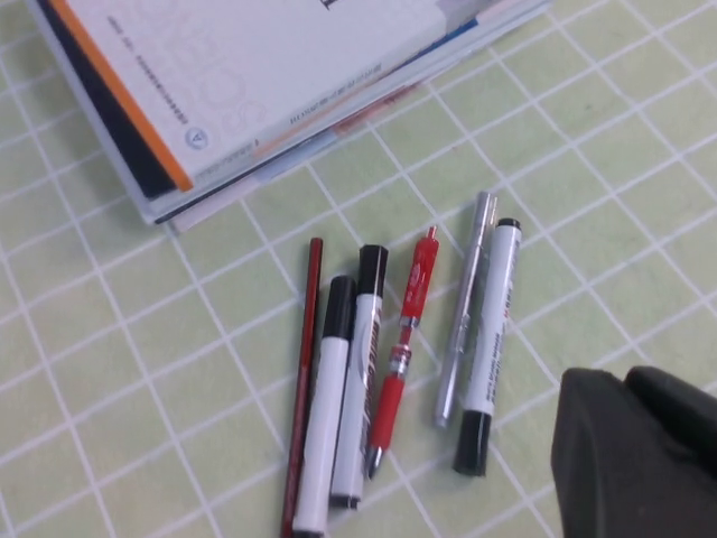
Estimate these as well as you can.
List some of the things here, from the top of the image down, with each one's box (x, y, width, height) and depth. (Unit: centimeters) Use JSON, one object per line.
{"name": "book", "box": [29, 0, 473, 222], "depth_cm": 38.0}
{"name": "silver pen", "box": [434, 192, 63, 236], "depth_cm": 39.7}
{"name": "white marker", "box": [453, 219, 69, 257], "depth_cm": 33.8}
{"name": "red pen", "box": [366, 226, 73, 253], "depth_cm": 38.5}
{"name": "dark red pencil", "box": [280, 238, 43, 300], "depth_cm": 37.2}
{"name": "white marker", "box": [330, 245, 59, 264], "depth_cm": 33.6}
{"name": "white marker", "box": [292, 276, 64, 262], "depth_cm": 33.3}

